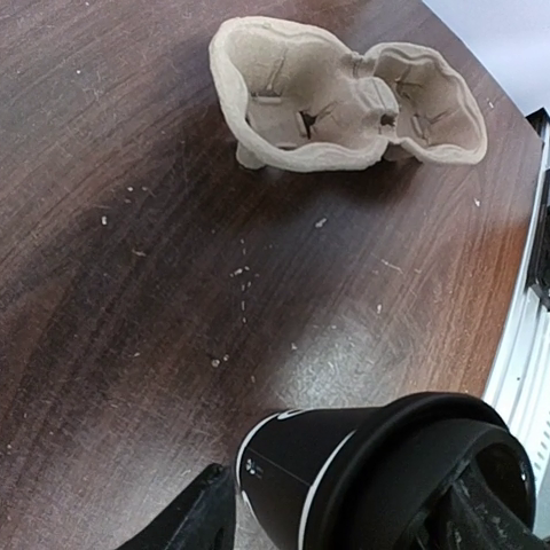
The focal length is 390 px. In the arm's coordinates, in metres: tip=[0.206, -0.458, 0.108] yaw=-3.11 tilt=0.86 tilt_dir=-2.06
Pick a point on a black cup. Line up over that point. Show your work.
Black cup: pixel (338, 478)
Going straight down, the gripper lands at: (336, 486)
Error right in the picture ~ -0.006 m
Error up in the picture ~ 0.004 m
Picture right, in the arm's axes = (cos(yaw), sin(yaw)) = (cos(-3.11), sin(-3.11)) = (-1.000, -0.032)
Picture up, in the arm's axes = (-sin(yaw), cos(yaw)) = (0.032, -1.000)
Move = error right * picture right + error up * picture up = -0.006 * (-1.000, -0.032) + 0.004 * (0.032, -1.000) = (0.006, -0.004) m
New position = tip + move = (0.206, -0.458) + (0.006, -0.004) = (0.212, -0.462) m
Length of the move = sqrt(0.006**2 + (-0.004)**2) = 0.007 m
Already lined up (within 0.02 m)? 0.007 < 0.02, so yes
